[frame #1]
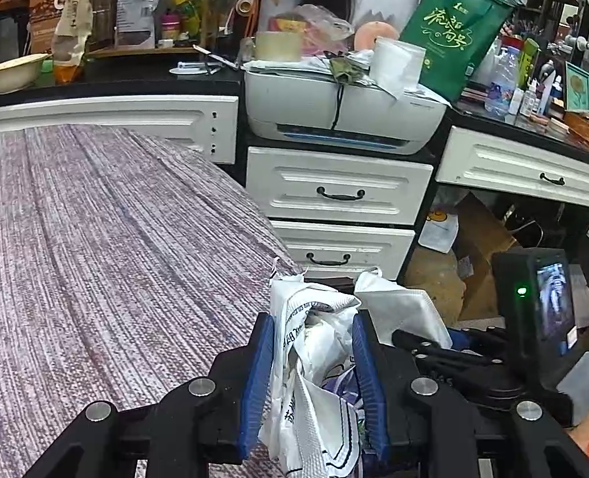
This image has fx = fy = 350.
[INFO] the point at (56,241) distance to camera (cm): 25.8
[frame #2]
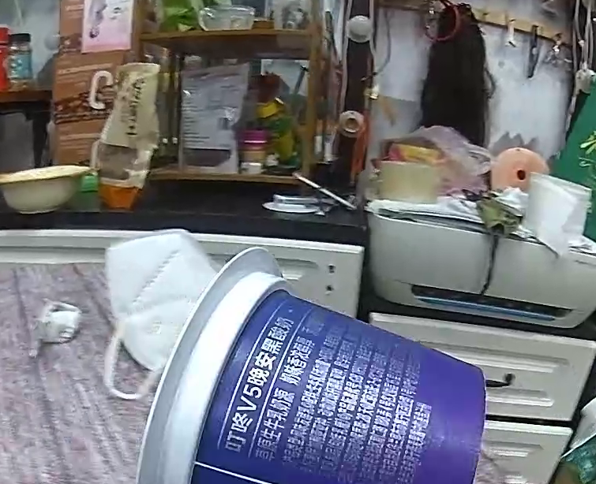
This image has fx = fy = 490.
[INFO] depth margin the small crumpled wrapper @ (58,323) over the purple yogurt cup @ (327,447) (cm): 30.6
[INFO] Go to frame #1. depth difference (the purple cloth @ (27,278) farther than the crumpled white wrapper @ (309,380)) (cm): 9.9
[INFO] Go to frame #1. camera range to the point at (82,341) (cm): 18.9
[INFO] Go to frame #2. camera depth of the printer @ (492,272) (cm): 67.7
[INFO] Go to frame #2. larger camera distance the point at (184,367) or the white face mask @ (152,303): white face mask @ (152,303)
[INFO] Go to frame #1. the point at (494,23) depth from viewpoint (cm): 58.9
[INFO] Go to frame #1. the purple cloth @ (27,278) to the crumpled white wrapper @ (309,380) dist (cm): 24.1
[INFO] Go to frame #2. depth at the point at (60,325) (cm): 39.2
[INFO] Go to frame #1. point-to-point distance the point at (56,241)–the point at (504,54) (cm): 97.2
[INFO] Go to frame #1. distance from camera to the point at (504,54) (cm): 68.2
